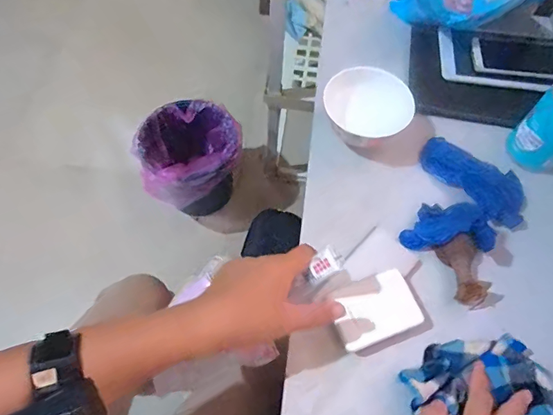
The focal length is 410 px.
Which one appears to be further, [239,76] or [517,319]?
[239,76]

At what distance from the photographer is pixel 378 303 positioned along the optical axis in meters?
0.450

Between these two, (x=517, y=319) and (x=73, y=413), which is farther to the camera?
(x=517, y=319)

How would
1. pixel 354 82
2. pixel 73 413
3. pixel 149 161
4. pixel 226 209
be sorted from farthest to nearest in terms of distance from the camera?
pixel 226 209 > pixel 149 161 > pixel 354 82 > pixel 73 413

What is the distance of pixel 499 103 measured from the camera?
610 millimetres

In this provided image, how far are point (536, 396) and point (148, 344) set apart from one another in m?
0.392

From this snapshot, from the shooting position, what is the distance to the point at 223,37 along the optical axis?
178.9 cm

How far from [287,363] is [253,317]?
0.111 metres

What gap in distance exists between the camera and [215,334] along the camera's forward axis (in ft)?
1.167

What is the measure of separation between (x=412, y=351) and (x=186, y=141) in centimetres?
83.6

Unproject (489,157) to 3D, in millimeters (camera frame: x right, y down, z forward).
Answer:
(305, -71, 580)

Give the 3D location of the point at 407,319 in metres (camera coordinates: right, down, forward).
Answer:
(0.144, 0.123, 0.444)

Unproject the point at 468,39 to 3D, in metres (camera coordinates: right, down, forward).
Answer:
(0.315, -0.276, 0.665)

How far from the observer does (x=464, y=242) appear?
1.580 feet

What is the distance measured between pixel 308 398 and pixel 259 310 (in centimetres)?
13.5

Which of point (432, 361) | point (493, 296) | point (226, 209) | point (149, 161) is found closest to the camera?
point (432, 361)

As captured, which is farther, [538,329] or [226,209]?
[226,209]

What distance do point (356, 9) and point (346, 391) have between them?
25.07 inches

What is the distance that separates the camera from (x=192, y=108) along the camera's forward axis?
3.674 feet

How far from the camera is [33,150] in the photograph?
73.41 inches

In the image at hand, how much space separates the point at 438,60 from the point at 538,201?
10.35 inches

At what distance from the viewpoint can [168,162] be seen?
1074mm

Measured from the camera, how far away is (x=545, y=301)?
48.2 cm
